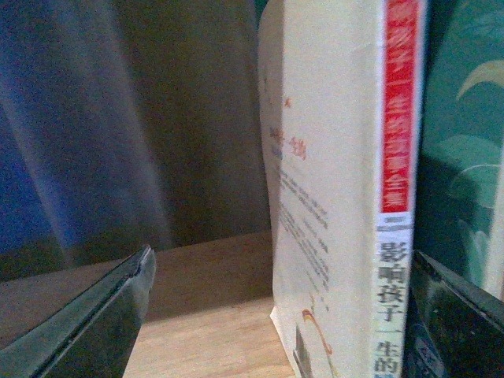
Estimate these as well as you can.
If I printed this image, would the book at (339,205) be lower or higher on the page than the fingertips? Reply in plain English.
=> The book at (339,205) is higher in the image.
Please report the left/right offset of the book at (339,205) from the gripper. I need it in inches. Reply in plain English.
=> Around 0.7 inches right.
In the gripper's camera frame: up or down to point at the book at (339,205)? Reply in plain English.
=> Up, in the image.
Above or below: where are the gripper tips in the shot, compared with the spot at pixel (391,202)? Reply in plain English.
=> In the shot, the gripper tips are below the spot at pixel (391,202).
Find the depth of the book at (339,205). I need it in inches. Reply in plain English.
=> It's roughly 3.7 inches from the lens.
